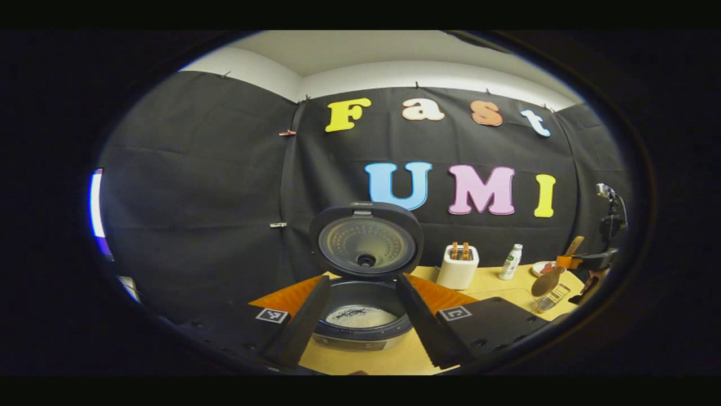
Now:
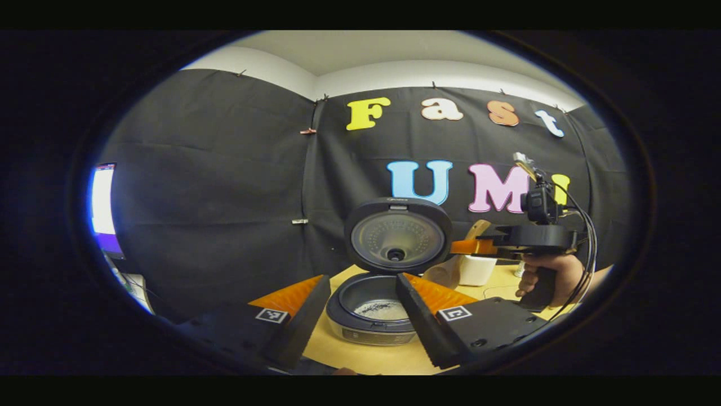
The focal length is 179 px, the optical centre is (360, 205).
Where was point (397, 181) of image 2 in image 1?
[375, 183]
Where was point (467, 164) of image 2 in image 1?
[447, 165]
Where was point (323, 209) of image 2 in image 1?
[301, 212]
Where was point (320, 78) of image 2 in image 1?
[305, 79]
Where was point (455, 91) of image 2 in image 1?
[438, 91]
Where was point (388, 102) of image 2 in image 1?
[369, 103]
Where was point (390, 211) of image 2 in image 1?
[355, 216]
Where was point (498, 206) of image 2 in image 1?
[480, 208]
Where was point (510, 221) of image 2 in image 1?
[492, 223]
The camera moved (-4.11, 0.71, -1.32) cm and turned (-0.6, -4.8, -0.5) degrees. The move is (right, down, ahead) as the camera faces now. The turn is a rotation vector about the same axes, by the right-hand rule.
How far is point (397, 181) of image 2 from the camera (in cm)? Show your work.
Same point in image 1: (375, 183)
Lens distortion: small
Corrected for the turn = (375, 183) rotated by (0.6, 4.8, 0.5) degrees = (390, 181)
Disparity in x = 390 − 397 = -7 px, too small to triangulate
Estimated depth ≈ 92.1 cm
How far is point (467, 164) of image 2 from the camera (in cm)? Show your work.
Same point in image 1: (447, 165)
Lens distortion: too large to triangulate
Estimated depth ≈ 77.8 cm
